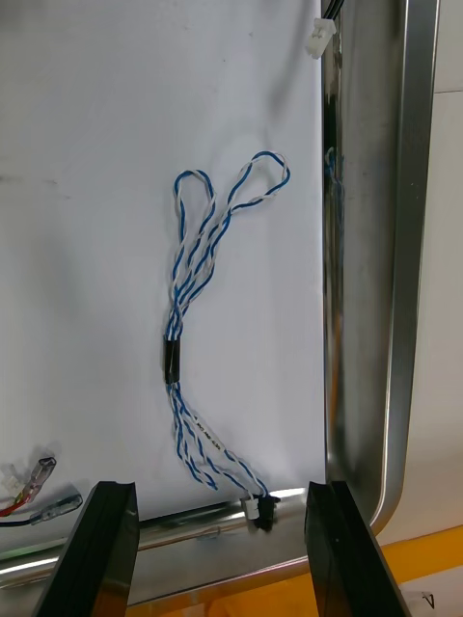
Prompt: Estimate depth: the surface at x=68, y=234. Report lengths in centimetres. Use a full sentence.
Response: The distance from the camera to the surface at x=68, y=234 is 13.5 centimetres.

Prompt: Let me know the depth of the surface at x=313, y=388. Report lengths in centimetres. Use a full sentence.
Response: In camera coordinates, the surface at x=313, y=388 has a depth of 17.7 centimetres.

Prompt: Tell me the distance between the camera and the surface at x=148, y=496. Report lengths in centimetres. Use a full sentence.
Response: The z-distance from the camera to the surface at x=148, y=496 is 17.9 centimetres.

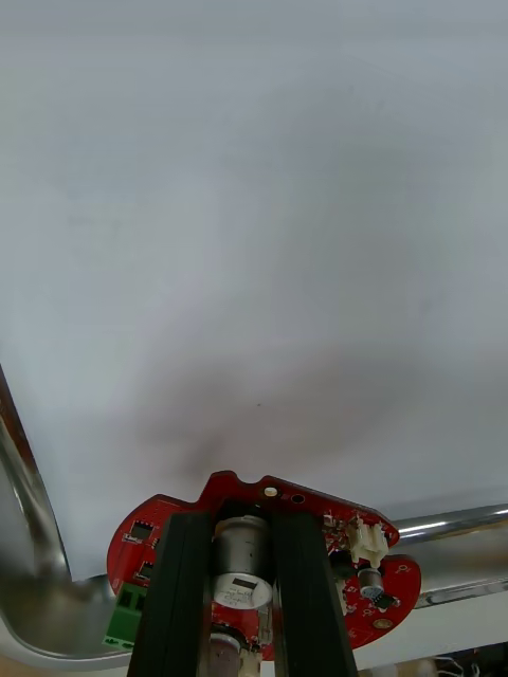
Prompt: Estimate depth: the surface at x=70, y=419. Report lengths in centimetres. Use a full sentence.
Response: The distance from the camera to the surface at x=70, y=419 is 14.1 centimetres.

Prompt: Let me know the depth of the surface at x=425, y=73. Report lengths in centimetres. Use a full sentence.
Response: In camera coordinates, the surface at x=425, y=73 has a depth of 10.9 centimetres.

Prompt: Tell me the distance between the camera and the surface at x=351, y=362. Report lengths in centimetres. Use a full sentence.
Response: The z-distance from the camera to the surface at x=351, y=362 is 14.8 centimetres.

